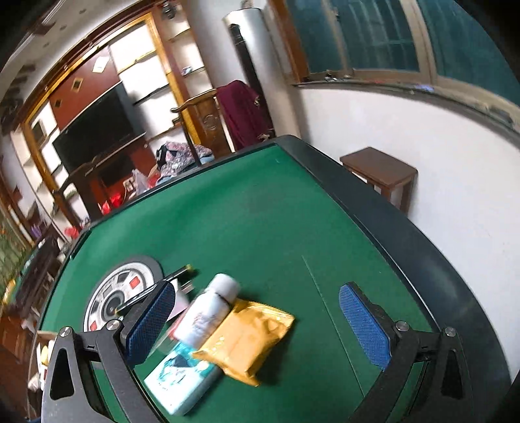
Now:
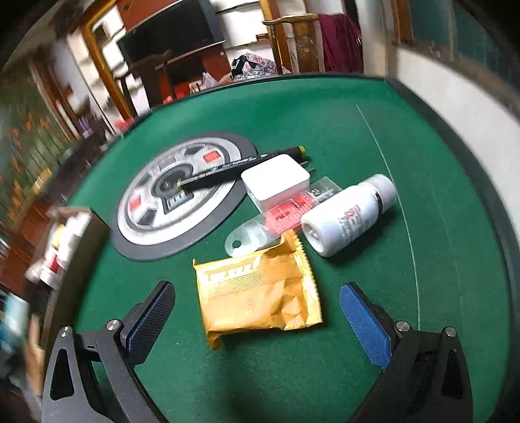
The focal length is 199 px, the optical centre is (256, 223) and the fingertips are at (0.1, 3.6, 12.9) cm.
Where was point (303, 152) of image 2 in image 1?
[190, 269]
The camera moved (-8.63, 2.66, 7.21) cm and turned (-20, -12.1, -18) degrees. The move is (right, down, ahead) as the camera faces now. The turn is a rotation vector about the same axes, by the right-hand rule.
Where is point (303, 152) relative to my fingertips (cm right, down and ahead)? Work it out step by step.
Same point in image 1: (190, 269)
Lens distortion: too large to triangulate
Depth by eye ~ 20.7 cm
Right of the camera ~ 5.2 cm
Down from the camera ~ -7.9 cm
Offset = (right, down, depth) - fingertips = (5.2, -7.9, 20.7) - (0.1, 3.6, 12.9) = (5.1, -11.5, 7.8) cm
Between the fingers? no
